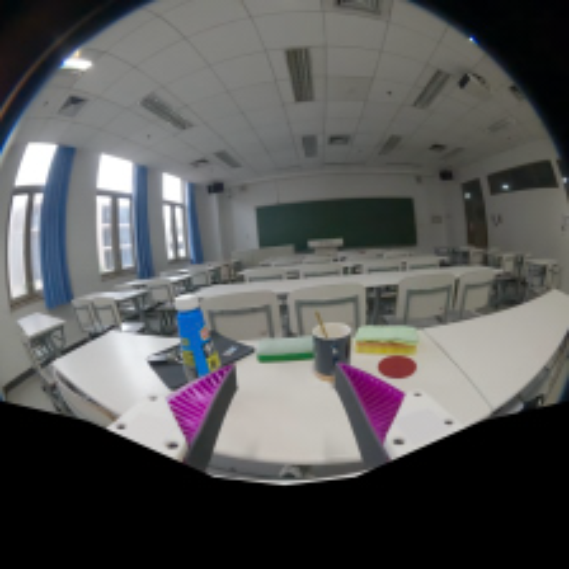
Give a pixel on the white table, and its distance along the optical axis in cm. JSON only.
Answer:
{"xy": [285, 412], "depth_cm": 34.2}

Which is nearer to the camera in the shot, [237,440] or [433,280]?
[237,440]

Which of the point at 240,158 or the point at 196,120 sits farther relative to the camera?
the point at 240,158

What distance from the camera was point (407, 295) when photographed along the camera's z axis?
122.8 centimetres

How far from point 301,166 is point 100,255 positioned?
17.478ft

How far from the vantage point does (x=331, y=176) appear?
615.2cm

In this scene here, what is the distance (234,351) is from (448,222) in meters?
8.345

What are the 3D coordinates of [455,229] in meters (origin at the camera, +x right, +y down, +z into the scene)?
(5.983, -1.879, 5.853)

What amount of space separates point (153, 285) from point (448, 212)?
28.589 ft

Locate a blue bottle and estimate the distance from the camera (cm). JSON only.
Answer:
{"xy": [191, 334], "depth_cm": 33.5}

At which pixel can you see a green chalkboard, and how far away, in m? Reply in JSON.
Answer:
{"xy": [334, 222], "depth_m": 6.266}

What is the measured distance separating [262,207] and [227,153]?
242.3 centimetres

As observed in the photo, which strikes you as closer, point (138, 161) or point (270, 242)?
point (138, 161)

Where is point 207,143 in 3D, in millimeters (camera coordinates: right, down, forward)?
(-1469, -2650, 3405)

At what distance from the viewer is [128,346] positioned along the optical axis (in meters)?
0.637

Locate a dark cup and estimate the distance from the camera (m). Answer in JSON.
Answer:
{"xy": [331, 346], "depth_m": 0.407}

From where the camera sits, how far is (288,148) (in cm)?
431.0

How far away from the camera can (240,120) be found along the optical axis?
9.395 ft

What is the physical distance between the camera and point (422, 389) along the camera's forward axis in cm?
32.4

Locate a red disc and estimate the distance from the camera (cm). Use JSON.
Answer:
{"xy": [397, 367], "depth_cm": 42.0}

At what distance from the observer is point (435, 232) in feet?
19.910

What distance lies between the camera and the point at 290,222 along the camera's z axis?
6.369 meters
